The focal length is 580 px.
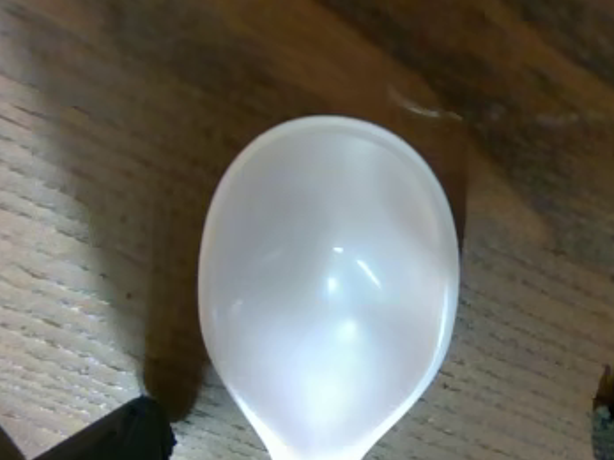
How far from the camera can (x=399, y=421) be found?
0.097m

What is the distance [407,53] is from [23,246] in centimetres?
5.9

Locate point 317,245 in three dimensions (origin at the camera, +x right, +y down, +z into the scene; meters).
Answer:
(0.002, 0.002, 0.075)

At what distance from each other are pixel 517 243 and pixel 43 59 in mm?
63

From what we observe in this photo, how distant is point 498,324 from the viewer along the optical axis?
0.083m

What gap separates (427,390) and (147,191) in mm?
53

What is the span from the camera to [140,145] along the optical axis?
0.074 meters

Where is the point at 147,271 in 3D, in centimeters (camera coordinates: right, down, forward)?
(-2.2, 0.6, 8.5)

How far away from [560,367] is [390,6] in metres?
0.061

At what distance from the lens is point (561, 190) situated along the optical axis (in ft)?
0.230

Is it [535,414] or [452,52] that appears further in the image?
[535,414]

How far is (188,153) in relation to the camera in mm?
74

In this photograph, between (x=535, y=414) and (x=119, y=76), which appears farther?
(x=535, y=414)

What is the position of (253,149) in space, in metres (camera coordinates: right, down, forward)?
(-0.006, -0.010, 0.071)

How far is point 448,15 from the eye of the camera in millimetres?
61

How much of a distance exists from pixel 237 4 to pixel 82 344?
0.194 ft

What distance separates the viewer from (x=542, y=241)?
0.075 metres

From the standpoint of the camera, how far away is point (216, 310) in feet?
0.270

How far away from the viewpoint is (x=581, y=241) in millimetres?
74

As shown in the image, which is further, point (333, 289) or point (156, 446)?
point (156, 446)

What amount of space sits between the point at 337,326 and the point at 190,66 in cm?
3.9
